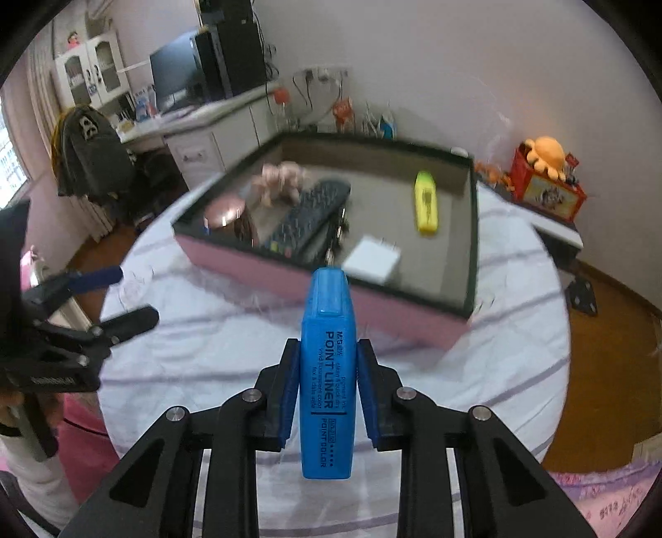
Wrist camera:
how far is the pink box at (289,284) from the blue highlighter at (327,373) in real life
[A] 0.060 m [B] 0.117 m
B
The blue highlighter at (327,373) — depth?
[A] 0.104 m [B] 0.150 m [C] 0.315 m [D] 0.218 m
A
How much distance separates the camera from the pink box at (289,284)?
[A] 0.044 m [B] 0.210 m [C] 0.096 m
B
